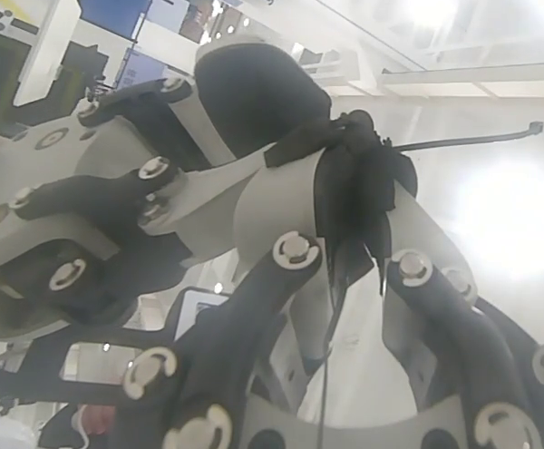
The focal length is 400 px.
Find the real distance, not the image one, between the spot at [171, 34] and the spot at [499, 14]. Tell me briefly. Around 4.48 m.
Need depth of the spot at [179, 26] from the camera. Tell me briefly. About 5.89 m from the camera.
How much distance separates the camera from the spot at [171, 34]? Tell me briefly. Estimated at 5.89 m.
How far from the spot at [413, 286] is the spot at [388, 109]? Answer in a sentence. That's roughly 5.66 m.
What depth does the camera see the spot at [388, 109] at? Answer in a sentence. The camera is 5.25 m from the spot at [388, 109].
Find the distance between the spot at [499, 14] and the camera. Tell me briefly. Around 3.22 m.
Depth reading at the spot at [316, 13]? Tell me briefly. About 5.61 m.
